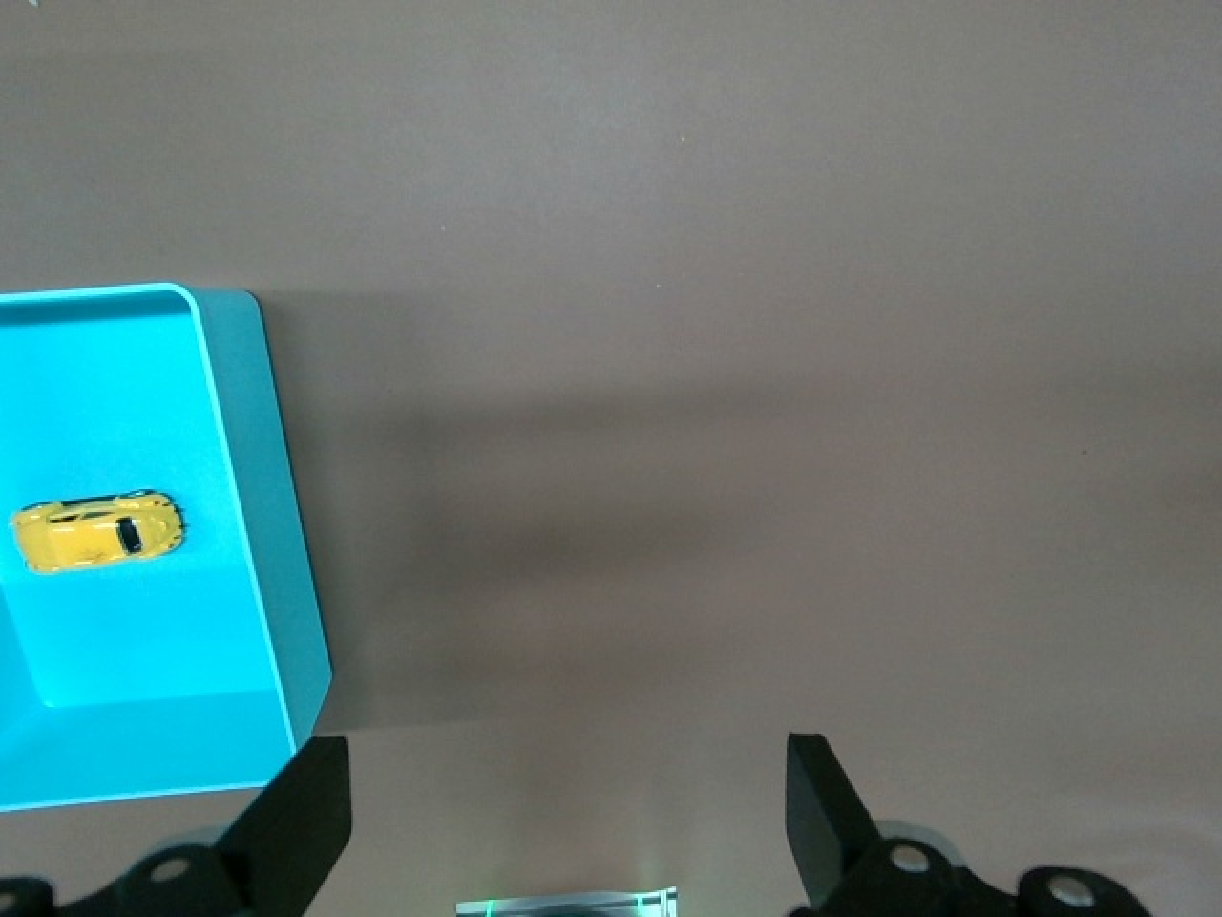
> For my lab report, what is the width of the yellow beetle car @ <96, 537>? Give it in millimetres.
~48 millimetres
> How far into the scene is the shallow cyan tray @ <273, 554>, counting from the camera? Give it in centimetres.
~46.5 centimetres
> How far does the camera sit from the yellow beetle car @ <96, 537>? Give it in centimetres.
~49.6 centimetres
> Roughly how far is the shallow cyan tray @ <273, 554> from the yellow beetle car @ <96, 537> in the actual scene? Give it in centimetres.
~13.9 centimetres
